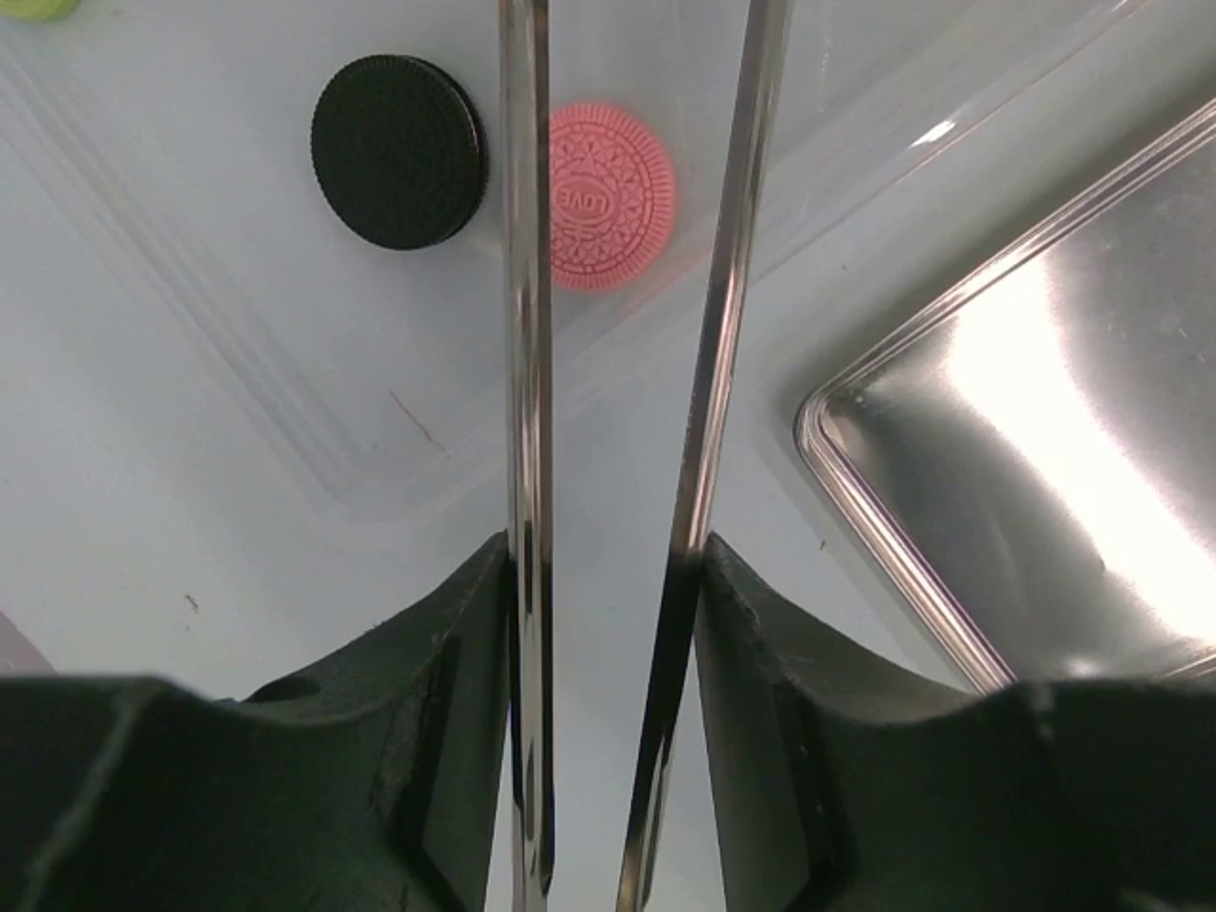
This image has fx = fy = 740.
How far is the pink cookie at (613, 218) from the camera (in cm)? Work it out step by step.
Physical span ~ 4.1 cm
Endpoints: (613, 107), (613, 287)
Apparent span = 287 - 107 = 180 px
Distance = focal length * physical span / apparent span = 740 * 4.1 / 180 = 16.9 cm
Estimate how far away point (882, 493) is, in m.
0.189
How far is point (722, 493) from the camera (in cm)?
20.3
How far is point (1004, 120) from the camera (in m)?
0.155
